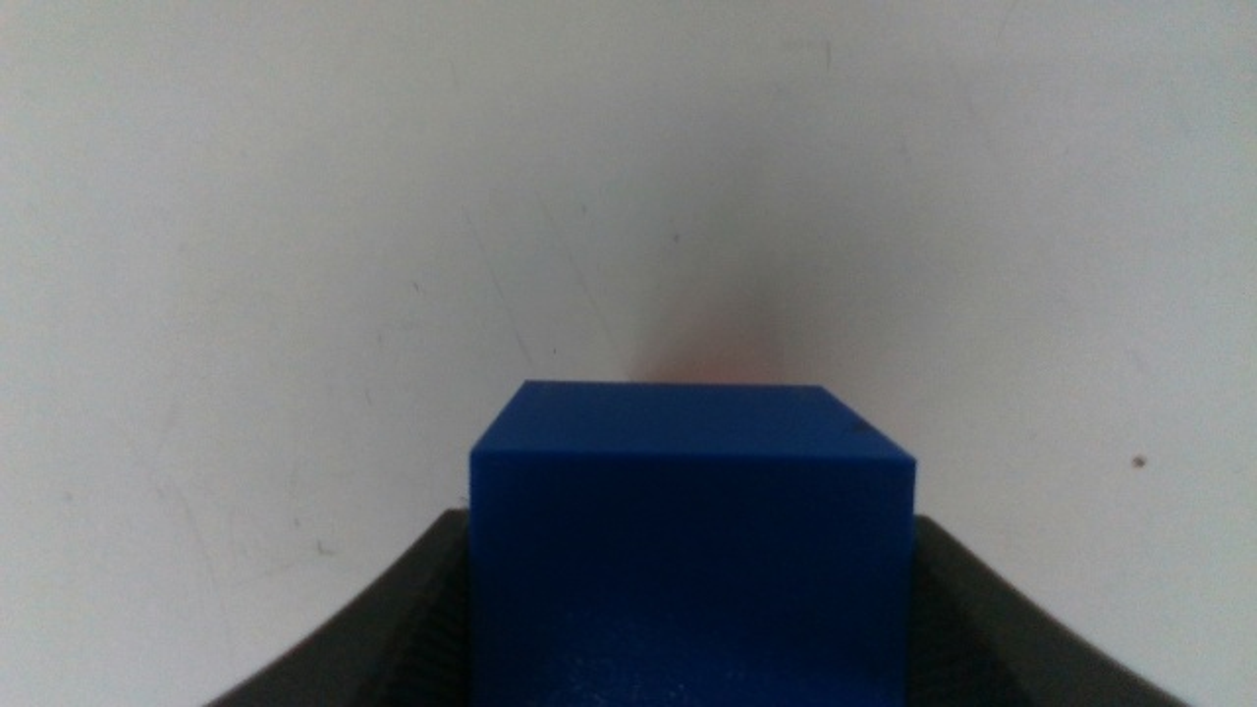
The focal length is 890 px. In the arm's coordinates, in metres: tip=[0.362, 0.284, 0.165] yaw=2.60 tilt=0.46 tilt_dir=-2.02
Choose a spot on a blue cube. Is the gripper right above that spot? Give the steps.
Blue cube: pixel (692, 515)
Spot straight below the gripper: (670, 597)
Error right in the image ≈ 0.004 m
Error up in the image ≈ 0.011 m
Image right, in the arm's axes = (cos(yaw), sin(yaw)) = (cos(2.60), sin(2.60)) = (-0.857, 0.516)
Image up, in the arm's axes = (-sin(yaw), cos(yaw)) = (-0.516, -0.857)
Move = error right * image right + error up * image up = 0.004 * (-0.857, 0.516) + 0.011 * (-0.516, -0.857) = (-0.009, -0.007) m
Target = tip + move = (0.362, 0.284) + (-0.009, -0.007) = (0.353, 0.277) m
Length of the move = sqrt((-0.009)^2 + (-0.007)^2) = 0.011 m
Lined up (within 0.02 m)? 0.011 < 0.02, so yes
